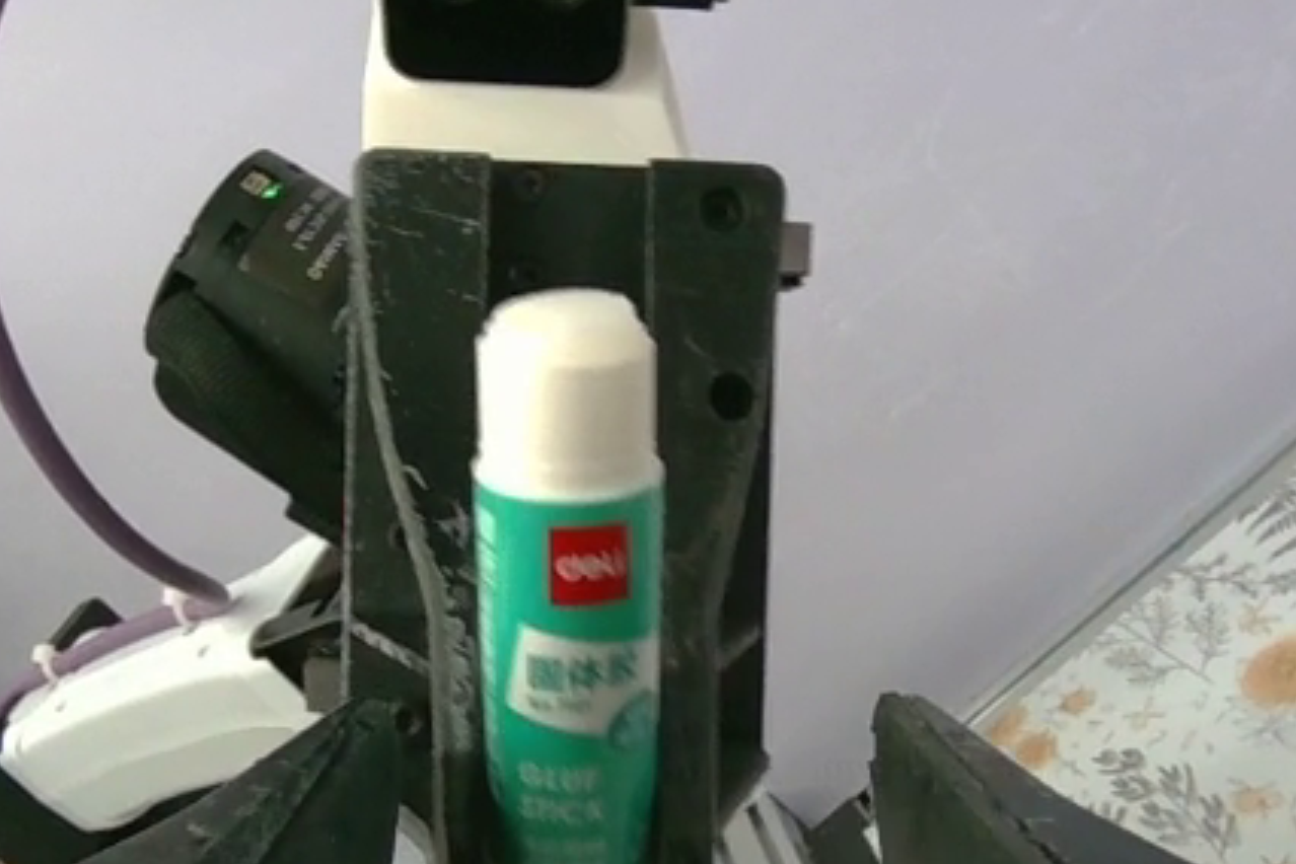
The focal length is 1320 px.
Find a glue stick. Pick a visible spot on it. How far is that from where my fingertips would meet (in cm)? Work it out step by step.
Where the fingertips would meet: pixel (632, 728), depth ≈ 14.9 cm
Glue stick: pixel (567, 466), depth ≈ 12.8 cm
Forward = object depth - fingertip depth = 12.8 - 14.9 = -2.1 cm
Right of the fingertips ≈ -0.6 cm
Down from the fingertips ≈ -2.8 cm
Total distance = √(forward² + right² + down²) = √((-2.1)² + (-0.6)² + (-2.8)²) = 3.6 cm
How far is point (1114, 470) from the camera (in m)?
0.830
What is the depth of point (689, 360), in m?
0.200
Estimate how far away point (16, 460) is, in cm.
72.2
